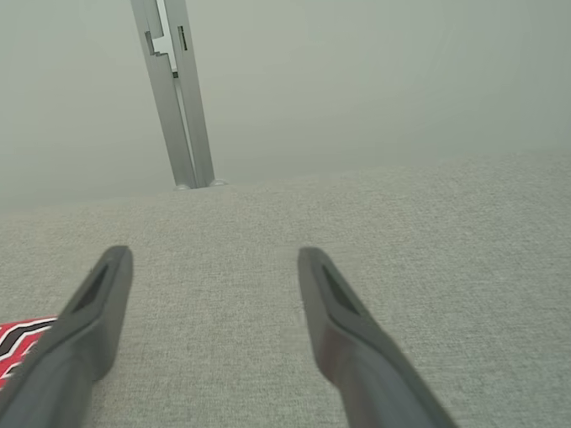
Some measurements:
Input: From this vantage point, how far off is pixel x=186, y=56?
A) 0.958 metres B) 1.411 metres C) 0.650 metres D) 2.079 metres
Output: C)
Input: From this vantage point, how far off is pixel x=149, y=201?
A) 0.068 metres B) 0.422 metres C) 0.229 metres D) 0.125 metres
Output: B)
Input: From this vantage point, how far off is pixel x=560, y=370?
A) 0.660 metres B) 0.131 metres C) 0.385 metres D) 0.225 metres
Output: D)
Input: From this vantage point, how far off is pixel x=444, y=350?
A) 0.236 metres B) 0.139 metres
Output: A)
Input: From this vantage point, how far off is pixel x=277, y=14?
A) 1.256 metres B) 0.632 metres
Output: B)
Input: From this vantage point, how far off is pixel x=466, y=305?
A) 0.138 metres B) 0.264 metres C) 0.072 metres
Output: B)
